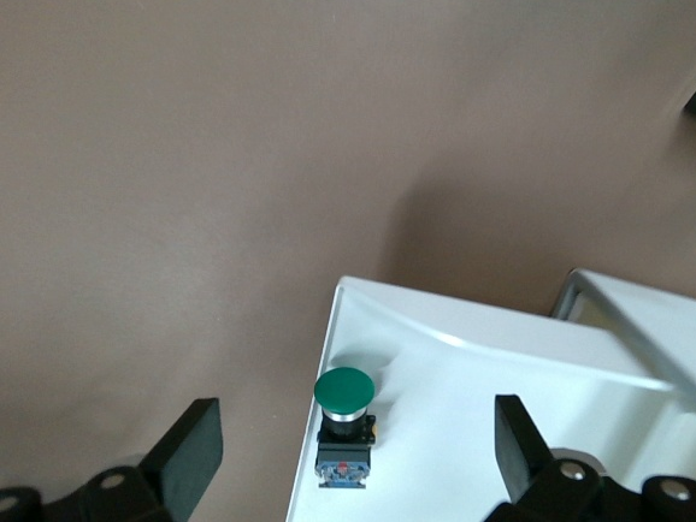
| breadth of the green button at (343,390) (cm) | 4 |
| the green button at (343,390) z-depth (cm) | 28 |
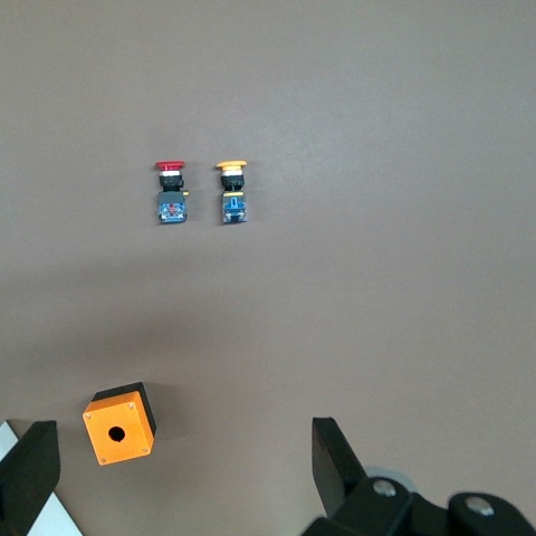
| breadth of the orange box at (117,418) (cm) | 8 |
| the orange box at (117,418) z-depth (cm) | 56 |
